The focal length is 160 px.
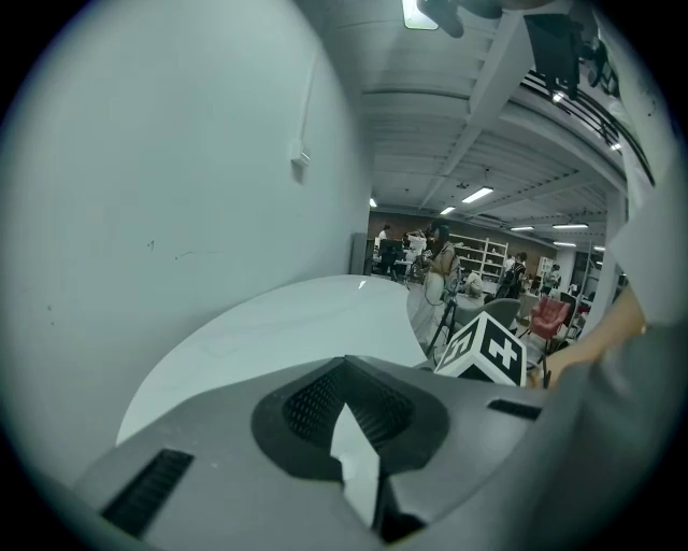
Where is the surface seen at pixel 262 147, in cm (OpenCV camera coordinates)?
(-26.4, -43.2, 42.6)

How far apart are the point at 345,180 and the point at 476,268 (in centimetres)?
455.1

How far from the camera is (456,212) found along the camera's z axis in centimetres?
381.4

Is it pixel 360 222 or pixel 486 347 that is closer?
pixel 486 347

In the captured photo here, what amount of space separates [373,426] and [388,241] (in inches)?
162.58

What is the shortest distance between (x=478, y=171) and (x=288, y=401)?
3848 millimetres

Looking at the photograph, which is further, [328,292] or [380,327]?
[328,292]

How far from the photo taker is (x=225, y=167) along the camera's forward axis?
1.097ft

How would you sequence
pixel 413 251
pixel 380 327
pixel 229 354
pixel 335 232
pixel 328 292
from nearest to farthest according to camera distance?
pixel 229 354 < pixel 380 327 < pixel 328 292 < pixel 335 232 < pixel 413 251

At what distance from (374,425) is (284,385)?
0.175 ft

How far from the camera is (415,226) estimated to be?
13.907ft

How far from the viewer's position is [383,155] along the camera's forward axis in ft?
8.094

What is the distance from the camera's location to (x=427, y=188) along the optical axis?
3.582 meters

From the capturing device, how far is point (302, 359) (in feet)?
0.991

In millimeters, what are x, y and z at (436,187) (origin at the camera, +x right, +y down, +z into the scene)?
(2225, -2090, 3199)

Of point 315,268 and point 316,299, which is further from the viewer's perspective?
point 315,268

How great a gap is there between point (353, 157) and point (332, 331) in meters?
1.466

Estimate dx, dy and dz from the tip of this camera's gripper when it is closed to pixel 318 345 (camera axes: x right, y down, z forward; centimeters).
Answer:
(-6.0, 10.4, 24.1)

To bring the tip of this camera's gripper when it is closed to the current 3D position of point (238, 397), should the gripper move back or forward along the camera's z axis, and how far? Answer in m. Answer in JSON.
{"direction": "back", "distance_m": 0.061}

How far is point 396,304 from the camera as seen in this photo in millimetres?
638

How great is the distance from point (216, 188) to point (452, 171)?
3.713 m

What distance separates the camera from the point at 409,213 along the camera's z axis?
4230 mm

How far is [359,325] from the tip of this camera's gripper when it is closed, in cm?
35.8

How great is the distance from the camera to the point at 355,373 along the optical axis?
0.087 metres

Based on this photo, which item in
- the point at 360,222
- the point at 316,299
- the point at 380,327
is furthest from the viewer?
the point at 360,222

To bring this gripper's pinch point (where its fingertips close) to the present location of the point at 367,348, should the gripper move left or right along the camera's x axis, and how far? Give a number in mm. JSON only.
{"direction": "right", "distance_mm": 51}

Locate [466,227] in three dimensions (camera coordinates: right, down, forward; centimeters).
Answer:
(346.6, -138.1, 378.2)
